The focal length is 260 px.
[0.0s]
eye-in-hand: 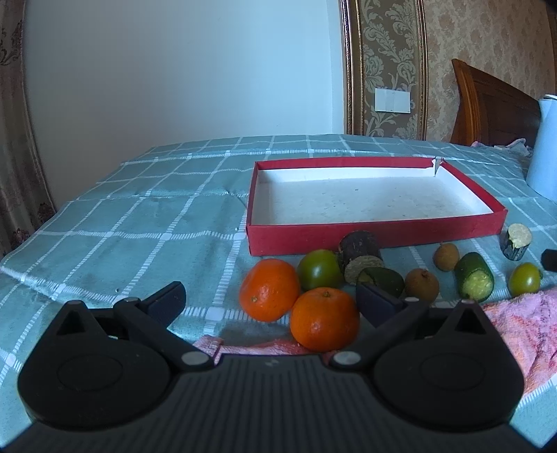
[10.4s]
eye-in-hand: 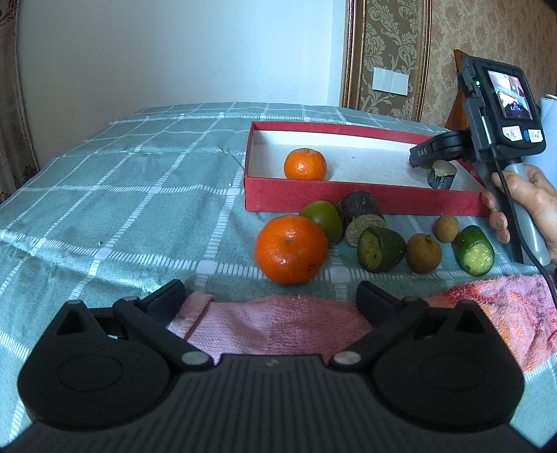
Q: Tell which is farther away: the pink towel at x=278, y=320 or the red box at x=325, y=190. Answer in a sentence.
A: Measured from the camera, the farther of the pink towel at x=278, y=320 and the red box at x=325, y=190 is the red box.
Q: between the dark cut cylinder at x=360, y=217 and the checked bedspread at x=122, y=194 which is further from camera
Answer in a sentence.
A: Of the dark cut cylinder at x=360, y=217 and the checked bedspread at x=122, y=194, the camera is farther from the checked bedspread.
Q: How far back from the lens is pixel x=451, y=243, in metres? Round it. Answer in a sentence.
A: In camera coordinates, pixel x=451, y=243 has a depth of 0.20 m.
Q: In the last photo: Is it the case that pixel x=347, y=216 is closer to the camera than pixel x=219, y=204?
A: yes
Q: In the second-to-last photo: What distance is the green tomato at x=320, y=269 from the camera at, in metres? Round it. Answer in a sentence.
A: Looking through the camera, the green tomato at x=320, y=269 is about 0.18 m away.
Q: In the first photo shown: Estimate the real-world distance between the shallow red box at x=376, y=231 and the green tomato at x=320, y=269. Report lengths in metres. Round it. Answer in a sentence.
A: The shallow red box at x=376, y=231 and the green tomato at x=320, y=269 sit about 0.07 m from each other.
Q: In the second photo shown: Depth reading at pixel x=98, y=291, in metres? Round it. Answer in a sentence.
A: The camera's distance to pixel x=98, y=291 comes out to 0.14 m.
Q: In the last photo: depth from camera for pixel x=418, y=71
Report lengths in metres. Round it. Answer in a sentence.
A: Judging by eye, pixel x=418, y=71 is 0.79 m from the camera.
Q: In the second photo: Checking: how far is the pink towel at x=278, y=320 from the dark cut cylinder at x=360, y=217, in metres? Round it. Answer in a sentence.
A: A straight line from the pink towel at x=278, y=320 to the dark cut cylinder at x=360, y=217 would be 0.10 m long.
